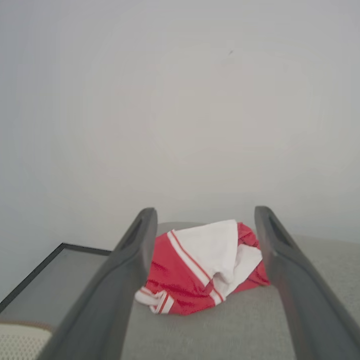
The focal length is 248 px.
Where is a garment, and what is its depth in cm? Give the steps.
Location: (190, 270)
Edges: (185, 228), (207, 308)
Size in pixels = √((207 - 185)² + (308 - 228)²) = 83 px
True size ≈ 12.6 cm
Depth = focal length · true size / size in pixels = 248 · 12.6 / 83 = 37.6 cm
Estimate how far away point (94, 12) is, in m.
0.501
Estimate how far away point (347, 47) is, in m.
0.458
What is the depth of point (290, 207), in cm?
66.0
